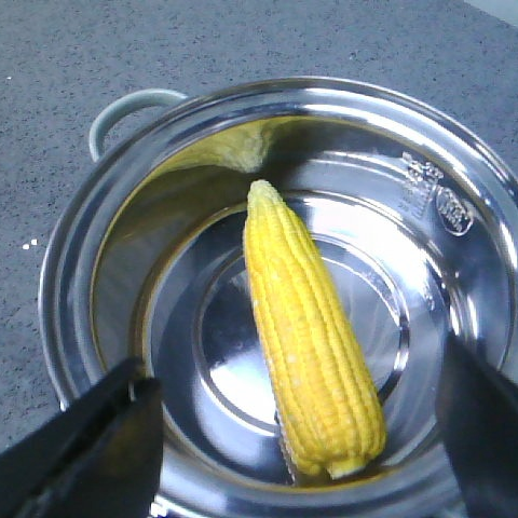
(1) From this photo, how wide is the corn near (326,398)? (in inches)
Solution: approx. 1.9 in
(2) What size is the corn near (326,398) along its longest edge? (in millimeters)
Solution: approx. 163 mm
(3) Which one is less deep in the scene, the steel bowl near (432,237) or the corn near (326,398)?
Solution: the corn
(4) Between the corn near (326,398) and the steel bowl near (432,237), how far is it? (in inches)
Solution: approx. 4.7 in
